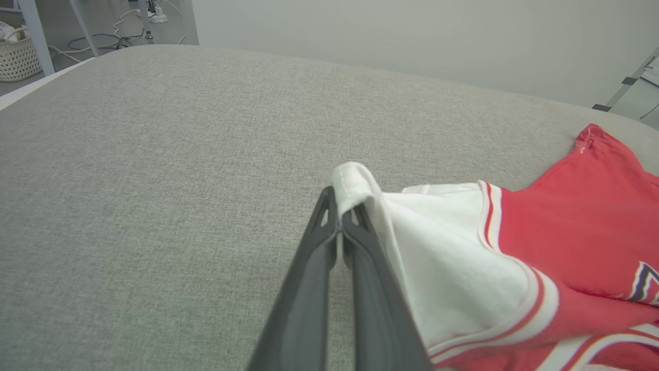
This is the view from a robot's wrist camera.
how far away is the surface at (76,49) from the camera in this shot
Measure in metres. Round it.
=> around 1.11 metres
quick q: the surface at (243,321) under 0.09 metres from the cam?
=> no
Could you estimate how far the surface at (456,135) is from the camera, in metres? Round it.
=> around 0.28 metres
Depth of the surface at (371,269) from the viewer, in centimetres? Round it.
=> around 7 centimetres
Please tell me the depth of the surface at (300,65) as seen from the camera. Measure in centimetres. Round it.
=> around 37 centimetres
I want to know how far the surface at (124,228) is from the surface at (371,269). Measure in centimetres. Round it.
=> around 17 centimetres
